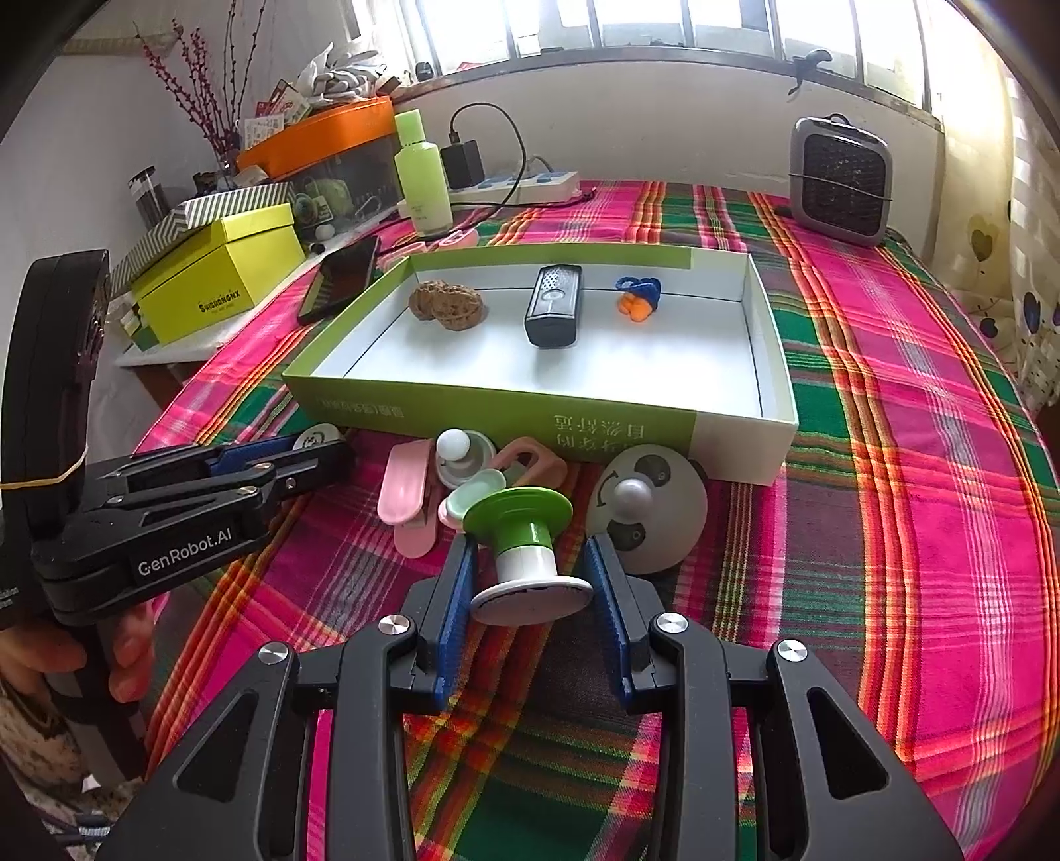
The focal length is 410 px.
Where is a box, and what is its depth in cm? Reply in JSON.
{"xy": [215, 276], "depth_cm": 37.1}
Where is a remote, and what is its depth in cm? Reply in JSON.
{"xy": [554, 309], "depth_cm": 20.4}
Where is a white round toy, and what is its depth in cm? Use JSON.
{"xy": [649, 497], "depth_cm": 12.4}
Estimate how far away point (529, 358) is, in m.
0.216
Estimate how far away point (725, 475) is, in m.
0.141
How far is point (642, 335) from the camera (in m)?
0.214
